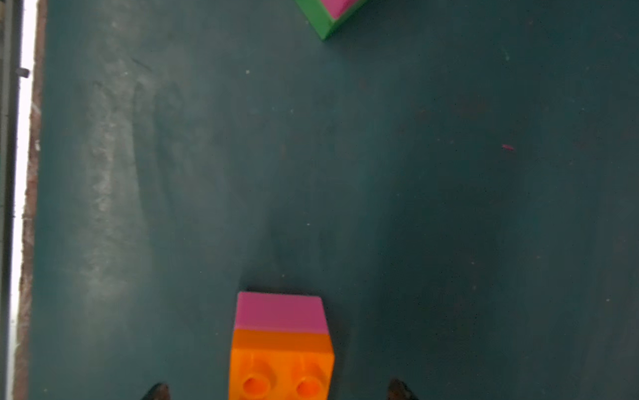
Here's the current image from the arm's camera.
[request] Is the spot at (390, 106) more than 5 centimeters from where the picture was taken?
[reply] Yes
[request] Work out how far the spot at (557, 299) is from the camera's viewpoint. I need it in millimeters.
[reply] 164 millimeters
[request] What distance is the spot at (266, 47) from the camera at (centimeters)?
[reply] 12.4 centimeters
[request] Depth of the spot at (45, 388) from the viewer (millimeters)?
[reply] 116 millimeters
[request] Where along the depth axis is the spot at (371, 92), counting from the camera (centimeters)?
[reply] 13.2 centimeters
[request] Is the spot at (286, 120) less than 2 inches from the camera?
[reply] No
